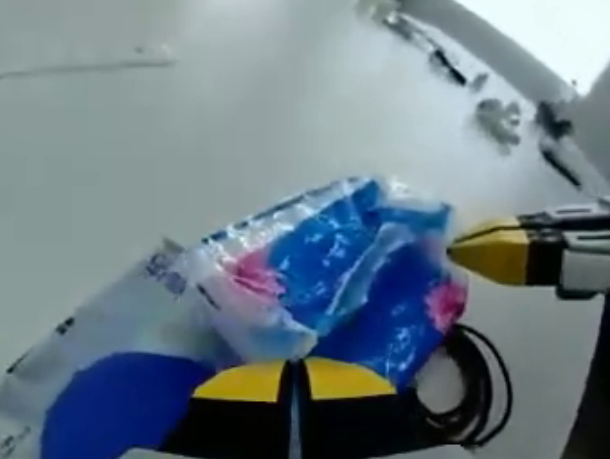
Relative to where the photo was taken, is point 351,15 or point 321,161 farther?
point 351,15

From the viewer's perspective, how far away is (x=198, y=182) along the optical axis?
0.950 ft

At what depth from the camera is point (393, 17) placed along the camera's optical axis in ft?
3.89

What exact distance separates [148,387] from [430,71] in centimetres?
94.5

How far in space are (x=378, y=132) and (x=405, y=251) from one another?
12.69 inches

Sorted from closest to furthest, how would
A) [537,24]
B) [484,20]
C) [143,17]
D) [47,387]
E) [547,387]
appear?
1. [47,387]
2. [547,387]
3. [143,17]
4. [537,24]
5. [484,20]

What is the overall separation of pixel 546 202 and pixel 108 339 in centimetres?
71.5

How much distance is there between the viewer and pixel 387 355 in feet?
0.53

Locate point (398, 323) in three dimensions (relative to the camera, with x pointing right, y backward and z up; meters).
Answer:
(0.044, -0.172, -0.044)

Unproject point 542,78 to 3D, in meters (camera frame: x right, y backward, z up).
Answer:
(1.389, -1.766, 0.828)

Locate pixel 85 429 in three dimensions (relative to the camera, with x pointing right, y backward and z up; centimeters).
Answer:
(-9.7, -13.5, -9.4)

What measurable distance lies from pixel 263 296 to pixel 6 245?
0.17 m

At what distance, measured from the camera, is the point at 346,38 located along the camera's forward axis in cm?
75.0

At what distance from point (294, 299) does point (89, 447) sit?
0.384 feet

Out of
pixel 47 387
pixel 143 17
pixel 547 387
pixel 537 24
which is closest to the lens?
pixel 47 387

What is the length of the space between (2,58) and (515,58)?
2.36 m

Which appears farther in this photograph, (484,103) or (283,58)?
(484,103)

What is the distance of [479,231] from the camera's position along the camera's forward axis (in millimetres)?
210

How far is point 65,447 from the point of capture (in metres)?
0.13

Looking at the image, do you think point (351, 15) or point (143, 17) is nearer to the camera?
point (143, 17)

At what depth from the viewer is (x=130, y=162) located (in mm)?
273

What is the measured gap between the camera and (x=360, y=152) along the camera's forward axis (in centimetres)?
42.6

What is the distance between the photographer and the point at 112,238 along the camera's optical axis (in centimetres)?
22.5
